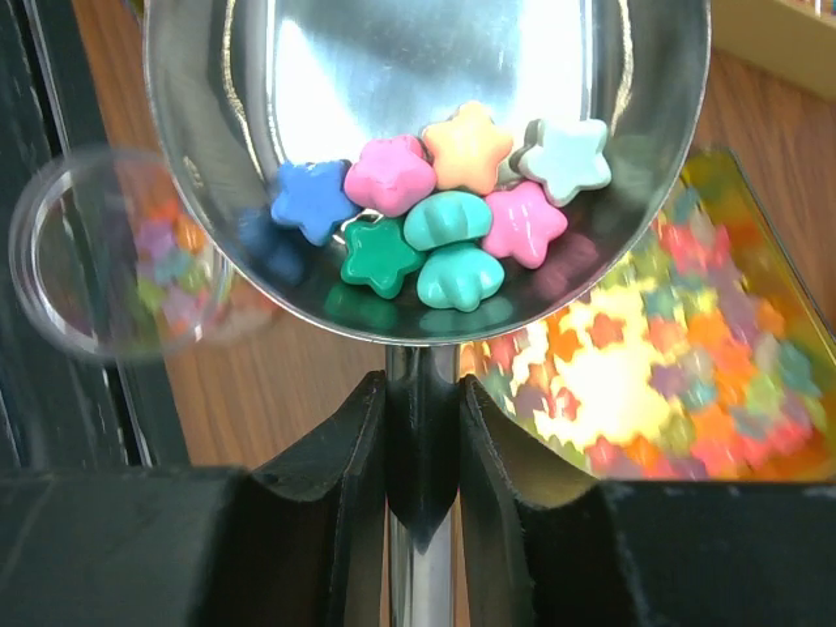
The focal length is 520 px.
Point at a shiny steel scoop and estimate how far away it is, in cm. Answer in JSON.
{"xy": [259, 84], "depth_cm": 12.6}
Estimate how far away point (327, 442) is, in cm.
9.4
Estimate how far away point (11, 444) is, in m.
0.297
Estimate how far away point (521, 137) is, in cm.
13.0
